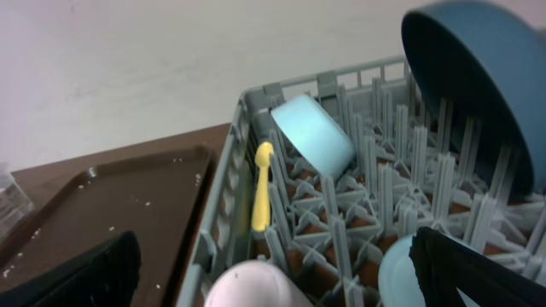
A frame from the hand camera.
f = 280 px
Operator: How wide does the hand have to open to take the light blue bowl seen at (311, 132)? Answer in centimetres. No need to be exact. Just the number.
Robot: 5
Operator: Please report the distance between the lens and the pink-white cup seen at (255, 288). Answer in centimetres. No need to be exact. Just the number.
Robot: 17
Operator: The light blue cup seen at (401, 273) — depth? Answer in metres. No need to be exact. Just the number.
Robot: 0.15
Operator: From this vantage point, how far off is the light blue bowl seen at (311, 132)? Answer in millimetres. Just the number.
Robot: 307
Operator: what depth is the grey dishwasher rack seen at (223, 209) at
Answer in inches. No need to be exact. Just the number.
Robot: 11
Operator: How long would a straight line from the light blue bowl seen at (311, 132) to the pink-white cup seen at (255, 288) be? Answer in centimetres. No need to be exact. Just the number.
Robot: 18
